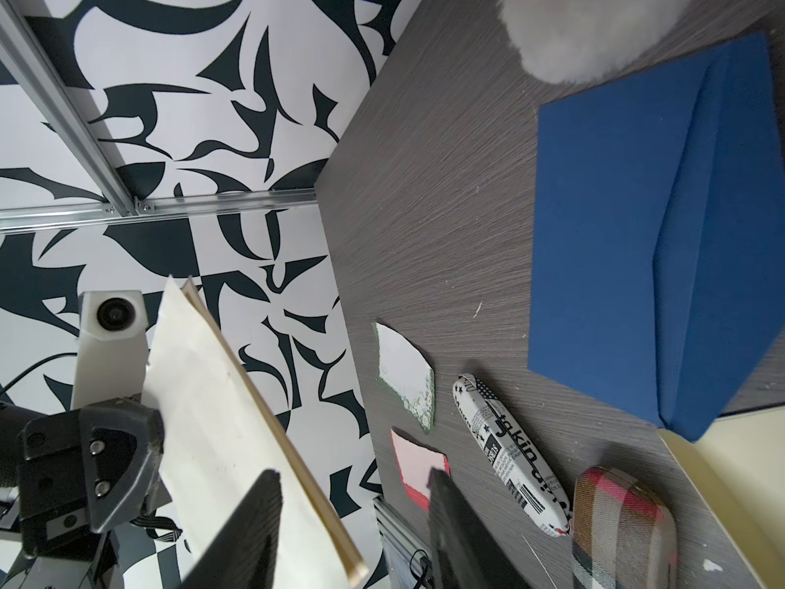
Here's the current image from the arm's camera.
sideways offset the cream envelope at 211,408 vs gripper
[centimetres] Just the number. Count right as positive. -6
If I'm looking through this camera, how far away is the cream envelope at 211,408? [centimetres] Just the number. 14
